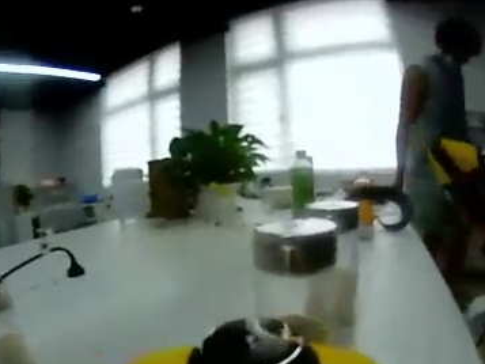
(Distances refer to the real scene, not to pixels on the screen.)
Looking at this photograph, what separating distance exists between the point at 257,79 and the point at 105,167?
107.30 inches

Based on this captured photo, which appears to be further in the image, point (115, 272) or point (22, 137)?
point (22, 137)

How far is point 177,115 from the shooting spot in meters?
3.352

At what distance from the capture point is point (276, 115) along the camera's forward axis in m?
2.709

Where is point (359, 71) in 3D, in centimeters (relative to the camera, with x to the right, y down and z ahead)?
(103.3, -103.8, 229.0)

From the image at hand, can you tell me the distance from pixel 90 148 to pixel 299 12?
3.720 metres

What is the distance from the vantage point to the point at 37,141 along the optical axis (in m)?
4.265

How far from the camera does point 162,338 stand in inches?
9.66

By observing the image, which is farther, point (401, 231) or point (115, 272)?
point (401, 231)

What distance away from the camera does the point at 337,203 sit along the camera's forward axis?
11.20 inches

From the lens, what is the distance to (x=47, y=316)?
0.280 meters

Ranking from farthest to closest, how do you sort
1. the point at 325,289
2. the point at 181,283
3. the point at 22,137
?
the point at 22,137, the point at 181,283, the point at 325,289

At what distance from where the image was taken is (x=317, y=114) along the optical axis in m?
2.518

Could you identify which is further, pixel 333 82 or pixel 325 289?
pixel 333 82

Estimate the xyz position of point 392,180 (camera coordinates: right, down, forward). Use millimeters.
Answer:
(1283, -52, 2213)

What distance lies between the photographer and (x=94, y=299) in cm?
34.0

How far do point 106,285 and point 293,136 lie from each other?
2.429 meters

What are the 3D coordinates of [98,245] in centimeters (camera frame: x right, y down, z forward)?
(-40.2, 16.2, 70.1)

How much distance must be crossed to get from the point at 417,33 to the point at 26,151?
230.49 inches

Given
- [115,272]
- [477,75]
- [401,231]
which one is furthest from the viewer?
[477,75]

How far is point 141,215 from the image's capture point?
105.1 centimetres

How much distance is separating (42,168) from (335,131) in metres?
4.892

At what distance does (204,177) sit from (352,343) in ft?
2.814
